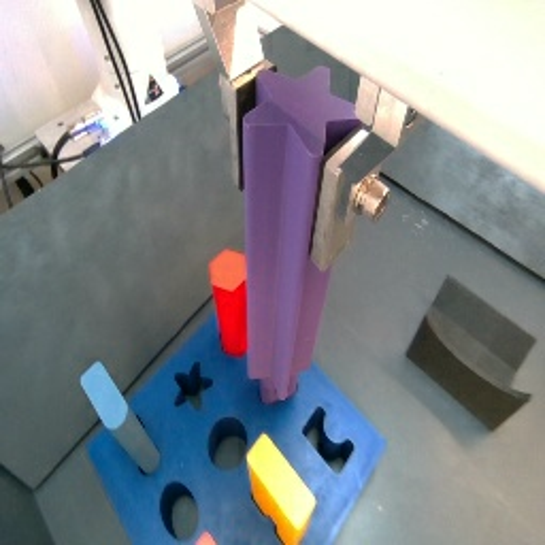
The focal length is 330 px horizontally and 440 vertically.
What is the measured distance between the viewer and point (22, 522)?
1.104ft

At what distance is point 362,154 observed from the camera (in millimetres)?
116

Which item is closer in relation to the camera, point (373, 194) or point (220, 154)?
point (373, 194)

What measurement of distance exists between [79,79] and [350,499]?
2.936ft

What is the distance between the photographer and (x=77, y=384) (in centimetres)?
39.6

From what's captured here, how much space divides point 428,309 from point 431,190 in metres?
0.18

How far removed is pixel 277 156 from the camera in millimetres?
134

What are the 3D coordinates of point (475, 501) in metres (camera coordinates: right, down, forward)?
(0.235, 0.190, 0.370)

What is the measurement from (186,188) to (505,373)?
0.47m

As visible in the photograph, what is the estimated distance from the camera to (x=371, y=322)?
18.93 inches

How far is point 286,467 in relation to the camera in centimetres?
24.6

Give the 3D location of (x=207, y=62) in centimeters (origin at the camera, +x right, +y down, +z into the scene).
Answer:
(-17.0, -46.2, 96.3)

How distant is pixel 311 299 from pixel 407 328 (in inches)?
13.66

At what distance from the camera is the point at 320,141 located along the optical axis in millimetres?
120

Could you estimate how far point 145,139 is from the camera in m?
0.44

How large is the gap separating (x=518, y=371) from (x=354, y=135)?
462 millimetres

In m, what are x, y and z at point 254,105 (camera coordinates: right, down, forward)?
(-0.005, -0.054, 0.141)

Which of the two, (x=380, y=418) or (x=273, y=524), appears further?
(x=380, y=418)

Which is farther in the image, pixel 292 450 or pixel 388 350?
pixel 388 350

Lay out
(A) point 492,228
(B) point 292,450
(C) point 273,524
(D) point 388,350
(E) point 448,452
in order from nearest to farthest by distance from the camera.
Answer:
(C) point 273,524, (B) point 292,450, (E) point 448,452, (D) point 388,350, (A) point 492,228

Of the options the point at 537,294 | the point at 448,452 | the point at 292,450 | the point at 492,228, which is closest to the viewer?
the point at 292,450

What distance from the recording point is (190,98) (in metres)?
0.47

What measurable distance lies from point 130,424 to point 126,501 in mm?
95
